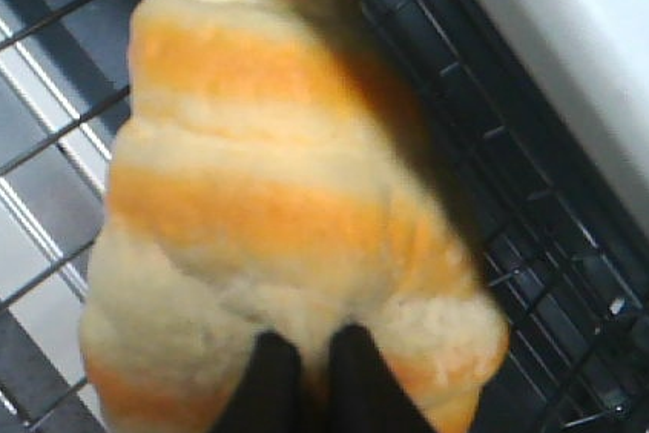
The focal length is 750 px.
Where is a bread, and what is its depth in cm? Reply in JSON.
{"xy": [280, 198], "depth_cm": 12.2}
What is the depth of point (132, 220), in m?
0.131
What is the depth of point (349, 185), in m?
0.125
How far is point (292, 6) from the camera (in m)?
0.136
